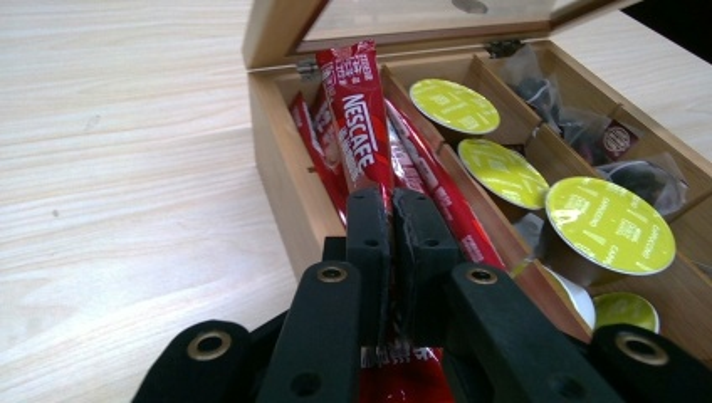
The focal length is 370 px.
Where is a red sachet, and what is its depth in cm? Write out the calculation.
Position in the image: (346, 62)
Edges: (337, 135), (385, 123)
Span in the image = √((385 − 337)² + (135 − 123)²) = 49 px
True span ≈ 1.9 cm
Depth = focal length × true span ÷ span in the image = 370 × 1.9 ÷ 49 = 14.3 cm
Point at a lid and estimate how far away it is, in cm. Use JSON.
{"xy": [607, 222], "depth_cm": 15.6}
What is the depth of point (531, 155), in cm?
21.8
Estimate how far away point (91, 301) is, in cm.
18.4
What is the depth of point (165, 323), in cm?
18.3
